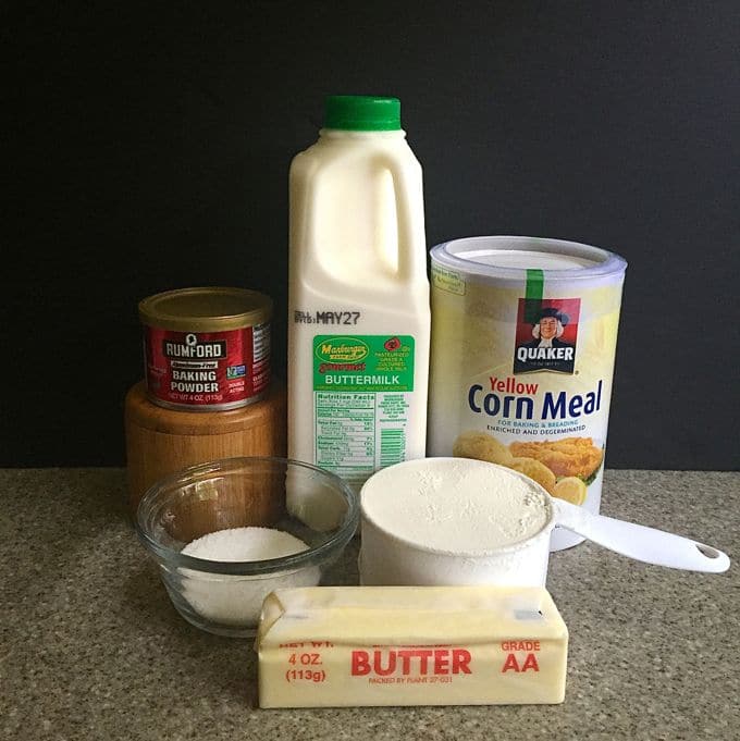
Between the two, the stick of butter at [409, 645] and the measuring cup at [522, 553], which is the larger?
The measuring cup.
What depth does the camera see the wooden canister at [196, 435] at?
67.1 centimetres.
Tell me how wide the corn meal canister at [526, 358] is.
9.0 centimetres.
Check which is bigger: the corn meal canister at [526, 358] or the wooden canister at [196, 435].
The corn meal canister.
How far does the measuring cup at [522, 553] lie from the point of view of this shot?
60.1 centimetres.
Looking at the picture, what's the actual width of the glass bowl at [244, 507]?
9.9 centimetres.
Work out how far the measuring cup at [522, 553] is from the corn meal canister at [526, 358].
10.3 centimetres.
